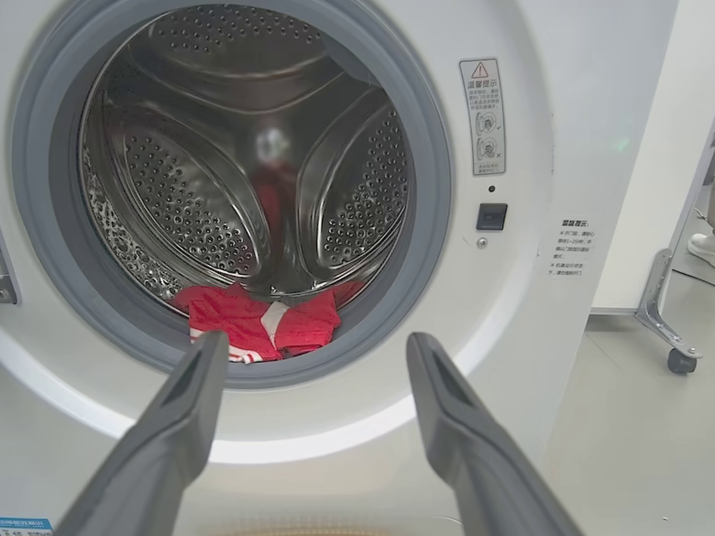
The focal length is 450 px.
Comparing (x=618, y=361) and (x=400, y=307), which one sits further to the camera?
(x=618, y=361)

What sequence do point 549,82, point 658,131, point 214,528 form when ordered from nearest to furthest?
point 549,82
point 214,528
point 658,131

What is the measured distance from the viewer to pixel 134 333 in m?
0.382

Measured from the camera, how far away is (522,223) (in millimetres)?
377

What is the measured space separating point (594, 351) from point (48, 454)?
3.762ft

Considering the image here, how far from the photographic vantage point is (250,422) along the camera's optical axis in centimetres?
44.2

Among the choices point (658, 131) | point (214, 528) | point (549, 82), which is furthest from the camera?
point (658, 131)

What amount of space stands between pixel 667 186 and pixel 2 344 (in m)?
1.265

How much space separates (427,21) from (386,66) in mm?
39

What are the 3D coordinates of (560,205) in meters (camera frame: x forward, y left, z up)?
(0.365, -0.158, 0.048)

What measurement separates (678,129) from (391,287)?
3.148 ft

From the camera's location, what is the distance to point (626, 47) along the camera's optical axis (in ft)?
1.072

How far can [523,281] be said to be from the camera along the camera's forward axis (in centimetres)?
38.8

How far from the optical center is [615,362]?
108.7 centimetres

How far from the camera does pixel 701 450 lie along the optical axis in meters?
0.829

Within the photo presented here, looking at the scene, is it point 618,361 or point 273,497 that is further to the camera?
point 618,361

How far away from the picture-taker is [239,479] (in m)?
0.439

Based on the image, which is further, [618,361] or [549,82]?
[618,361]

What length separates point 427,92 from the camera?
0.342 meters

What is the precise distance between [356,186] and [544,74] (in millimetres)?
399

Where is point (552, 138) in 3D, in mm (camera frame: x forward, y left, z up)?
(347, -143, 95)

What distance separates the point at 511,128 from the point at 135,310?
35.6 centimetres

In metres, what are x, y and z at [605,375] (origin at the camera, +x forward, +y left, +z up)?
(1.039, -0.564, -0.246)
